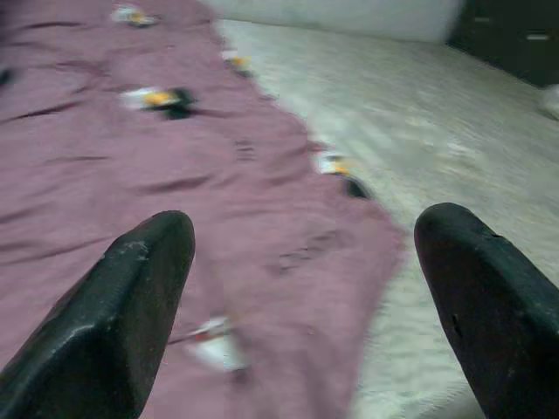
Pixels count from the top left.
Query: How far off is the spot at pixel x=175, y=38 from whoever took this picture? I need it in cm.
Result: 86.6
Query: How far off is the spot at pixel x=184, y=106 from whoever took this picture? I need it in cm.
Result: 62.2
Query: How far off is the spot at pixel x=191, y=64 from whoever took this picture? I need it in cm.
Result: 77.2
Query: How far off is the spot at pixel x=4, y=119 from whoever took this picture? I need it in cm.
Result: 51.2
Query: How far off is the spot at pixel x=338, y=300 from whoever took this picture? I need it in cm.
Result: 29.9
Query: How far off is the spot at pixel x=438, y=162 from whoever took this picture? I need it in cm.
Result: 69.9
